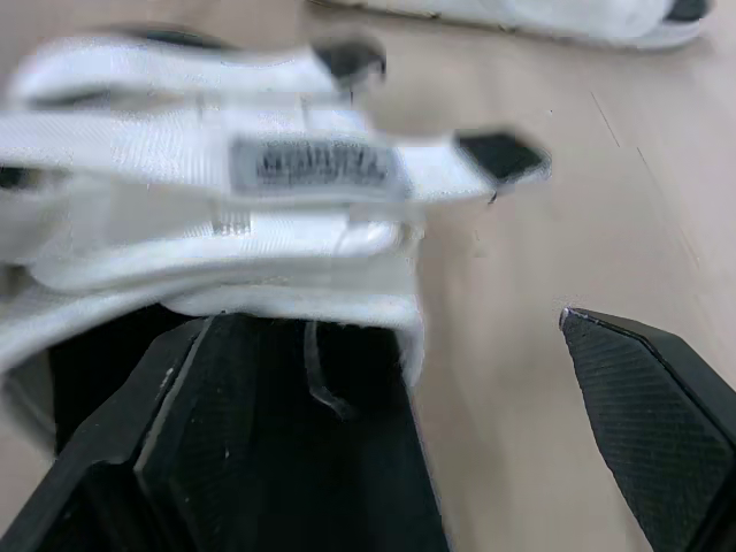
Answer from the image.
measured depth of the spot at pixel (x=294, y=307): 0.089 m
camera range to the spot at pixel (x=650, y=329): 0.079 m
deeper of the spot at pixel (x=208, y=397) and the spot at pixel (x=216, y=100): the spot at pixel (x=216, y=100)
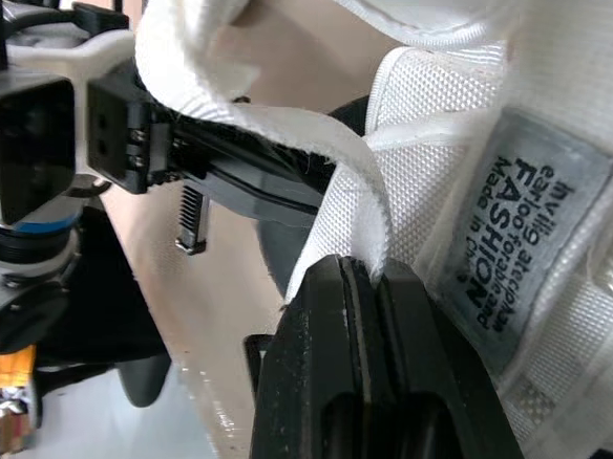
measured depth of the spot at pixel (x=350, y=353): 0.060 m
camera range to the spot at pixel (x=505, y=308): 0.072 m
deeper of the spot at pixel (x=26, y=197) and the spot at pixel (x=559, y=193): the spot at pixel (x=26, y=197)
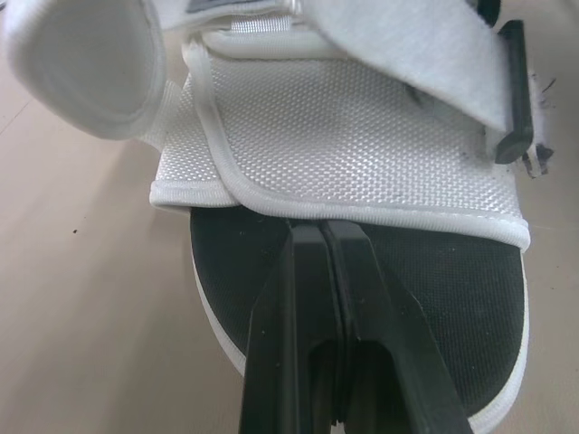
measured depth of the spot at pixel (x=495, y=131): 0.078 m
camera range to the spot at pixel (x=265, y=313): 0.060 m
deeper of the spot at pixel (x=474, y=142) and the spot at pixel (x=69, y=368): the spot at pixel (x=69, y=368)
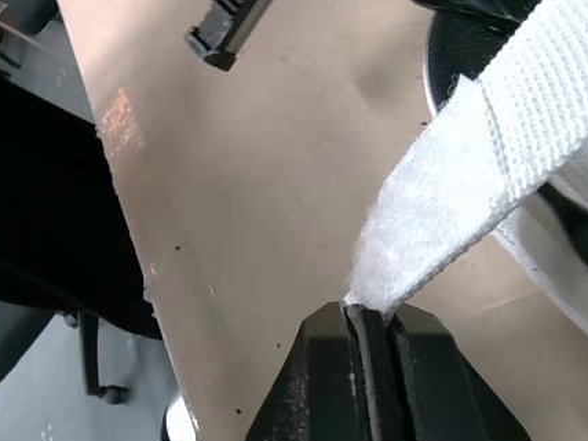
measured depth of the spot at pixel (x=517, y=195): 0.061 m
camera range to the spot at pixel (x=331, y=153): 0.169 m
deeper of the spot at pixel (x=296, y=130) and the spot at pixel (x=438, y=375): the spot at pixel (x=296, y=130)
